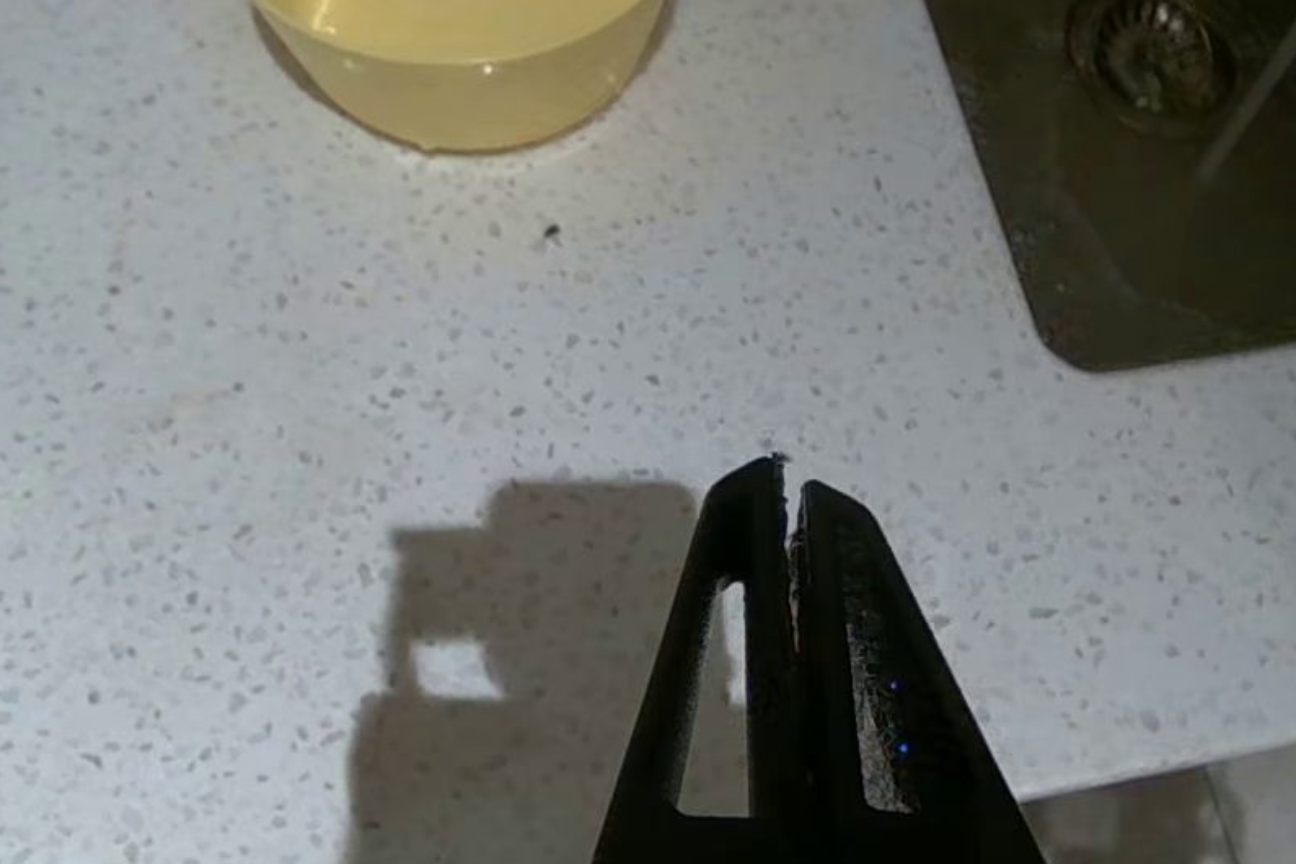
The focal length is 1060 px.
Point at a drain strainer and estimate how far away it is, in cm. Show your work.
Location: (1154, 44)
Edges: (1067, 38), (1238, 62)
Span in the image = sqrt((1238 - 1067)^2 + (62 - 38)^2) = 173 px
Actual span: about 5.1 cm
Depth = focal length * actual span / span in the image = 1060 * 5.1 / 173 = 31.2 cm
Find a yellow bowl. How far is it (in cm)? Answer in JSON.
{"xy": [473, 4], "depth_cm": 30.7}
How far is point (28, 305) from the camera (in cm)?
26.9
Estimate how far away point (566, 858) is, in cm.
23.4
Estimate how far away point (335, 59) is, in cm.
25.9
